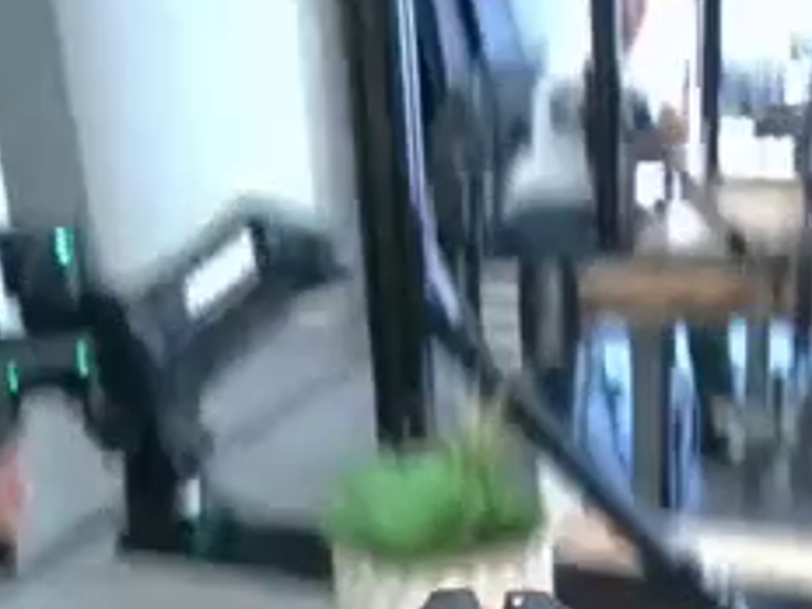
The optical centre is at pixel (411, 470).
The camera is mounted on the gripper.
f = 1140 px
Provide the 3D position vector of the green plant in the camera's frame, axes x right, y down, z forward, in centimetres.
(1.7, 2.4, 66.3)

